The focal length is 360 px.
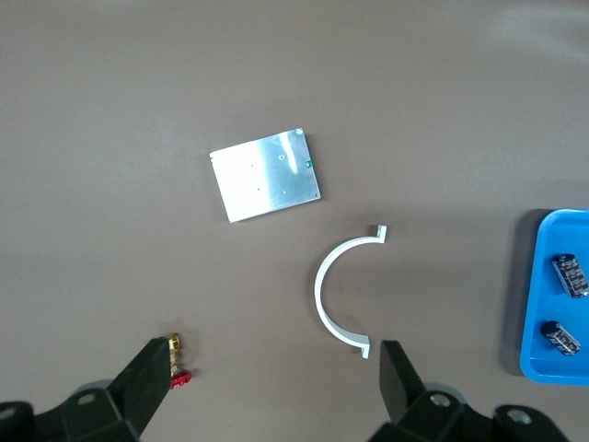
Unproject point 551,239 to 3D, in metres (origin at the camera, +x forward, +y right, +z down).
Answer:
(0.536, 0.385, 0.023)

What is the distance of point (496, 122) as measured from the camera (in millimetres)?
521

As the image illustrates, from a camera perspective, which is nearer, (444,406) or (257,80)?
(444,406)

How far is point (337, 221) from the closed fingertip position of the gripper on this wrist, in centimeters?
38.1

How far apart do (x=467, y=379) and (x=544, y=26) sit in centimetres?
54.0

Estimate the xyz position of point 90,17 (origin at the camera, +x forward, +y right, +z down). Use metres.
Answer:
(0.497, -0.291, -0.291)

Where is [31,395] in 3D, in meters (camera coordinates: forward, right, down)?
(0.553, -0.415, 0.266)

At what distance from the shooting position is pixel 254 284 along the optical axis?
0.541 meters

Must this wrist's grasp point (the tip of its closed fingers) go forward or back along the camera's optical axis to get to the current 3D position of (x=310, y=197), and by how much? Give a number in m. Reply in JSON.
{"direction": "forward", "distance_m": 0.325}

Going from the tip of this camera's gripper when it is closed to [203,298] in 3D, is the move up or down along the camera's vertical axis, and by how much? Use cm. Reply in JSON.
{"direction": "down", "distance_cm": 5.0}

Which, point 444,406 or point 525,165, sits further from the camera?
point 525,165

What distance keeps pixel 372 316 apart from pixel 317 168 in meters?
0.240

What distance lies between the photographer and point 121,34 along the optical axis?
500 millimetres

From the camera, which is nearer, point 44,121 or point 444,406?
point 444,406

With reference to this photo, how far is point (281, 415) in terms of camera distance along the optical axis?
0.563m

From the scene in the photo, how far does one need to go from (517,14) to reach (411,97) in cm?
18.9

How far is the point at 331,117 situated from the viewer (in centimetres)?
51.6

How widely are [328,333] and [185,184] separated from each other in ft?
1.022

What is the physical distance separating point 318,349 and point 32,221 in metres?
0.471

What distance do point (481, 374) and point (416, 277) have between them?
0.193 meters

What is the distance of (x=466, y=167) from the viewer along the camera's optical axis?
1.728ft

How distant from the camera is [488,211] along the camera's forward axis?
1.752ft

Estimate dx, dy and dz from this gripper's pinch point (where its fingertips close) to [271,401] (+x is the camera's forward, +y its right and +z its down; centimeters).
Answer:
(39.6, -3.0, 21.7)

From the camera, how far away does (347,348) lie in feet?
1.814

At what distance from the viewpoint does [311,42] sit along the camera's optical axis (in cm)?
50.5
